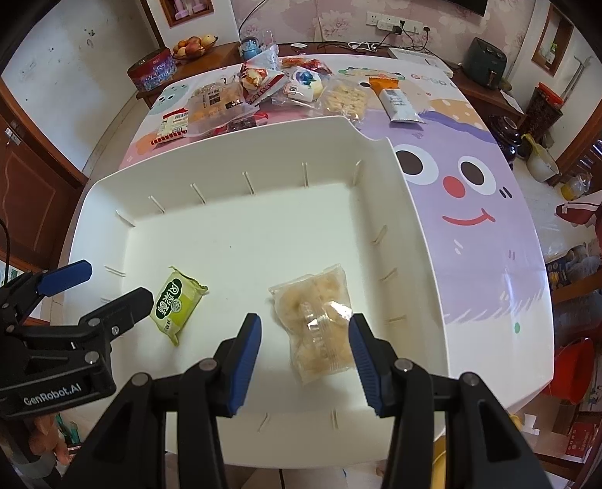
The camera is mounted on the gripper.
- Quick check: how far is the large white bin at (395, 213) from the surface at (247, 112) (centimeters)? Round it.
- 24 centimeters
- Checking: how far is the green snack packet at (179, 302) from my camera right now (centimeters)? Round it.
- 20 centimeters
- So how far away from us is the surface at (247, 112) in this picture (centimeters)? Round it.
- 28 centimeters
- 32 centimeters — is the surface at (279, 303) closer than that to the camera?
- yes
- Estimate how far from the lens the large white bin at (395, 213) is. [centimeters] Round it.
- 17 centimeters
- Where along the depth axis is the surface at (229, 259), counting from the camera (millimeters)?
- 231 millimeters
